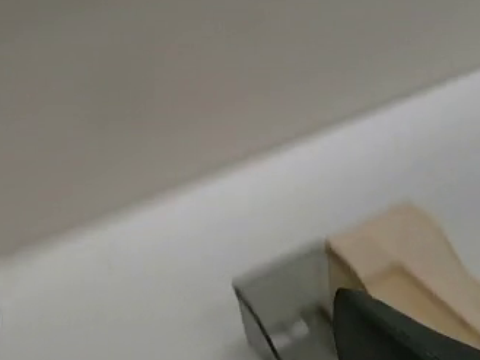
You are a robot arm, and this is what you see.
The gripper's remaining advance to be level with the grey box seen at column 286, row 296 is 7 in.
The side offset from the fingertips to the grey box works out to 4 in to the right.
